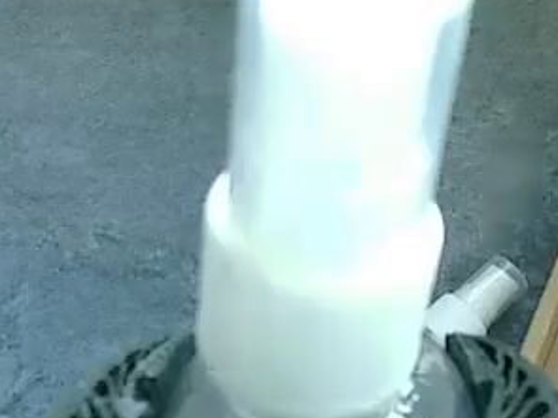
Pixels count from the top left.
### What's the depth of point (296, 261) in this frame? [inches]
3.4 in

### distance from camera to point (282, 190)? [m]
0.084 m

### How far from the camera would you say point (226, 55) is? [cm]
41.2 cm

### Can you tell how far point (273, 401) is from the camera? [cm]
9.8 cm

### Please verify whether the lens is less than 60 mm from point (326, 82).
no

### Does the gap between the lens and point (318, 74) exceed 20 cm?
no

